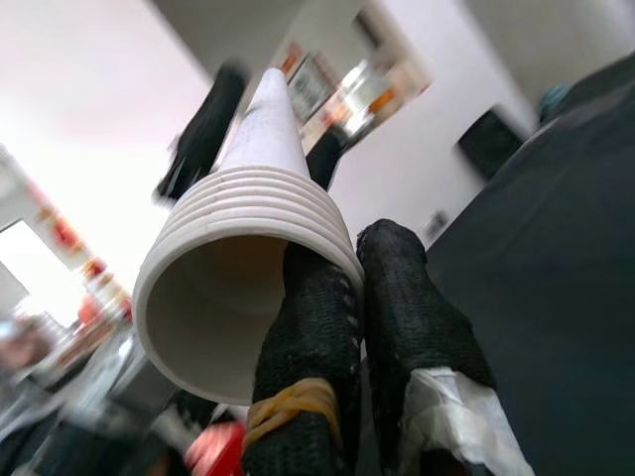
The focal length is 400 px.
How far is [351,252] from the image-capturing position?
7.7cm

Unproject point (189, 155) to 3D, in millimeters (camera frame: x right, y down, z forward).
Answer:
(-62, -37, 193)

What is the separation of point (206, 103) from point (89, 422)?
0.653ft

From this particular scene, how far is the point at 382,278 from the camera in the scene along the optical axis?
7.2 cm

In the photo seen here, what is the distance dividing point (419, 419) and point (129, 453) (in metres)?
0.257

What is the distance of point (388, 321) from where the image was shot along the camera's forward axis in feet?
0.214

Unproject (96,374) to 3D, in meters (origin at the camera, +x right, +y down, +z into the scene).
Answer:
(-0.140, 0.091, 0.254)

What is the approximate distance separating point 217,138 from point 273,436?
0.536 ft

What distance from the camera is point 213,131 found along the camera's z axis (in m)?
0.197

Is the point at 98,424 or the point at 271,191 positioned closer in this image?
the point at 271,191

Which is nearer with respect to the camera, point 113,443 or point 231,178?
point 231,178

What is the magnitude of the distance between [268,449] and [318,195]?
0.050 m

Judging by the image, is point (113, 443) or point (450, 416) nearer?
point (450, 416)

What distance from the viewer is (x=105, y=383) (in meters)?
0.246

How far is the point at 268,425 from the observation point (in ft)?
0.209

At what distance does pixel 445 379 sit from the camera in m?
0.066

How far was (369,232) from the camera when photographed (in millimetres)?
90

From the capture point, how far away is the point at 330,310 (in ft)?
0.208

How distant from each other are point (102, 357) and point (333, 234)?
0.835 ft

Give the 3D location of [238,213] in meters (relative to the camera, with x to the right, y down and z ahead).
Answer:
(-0.014, -0.003, 0.071)
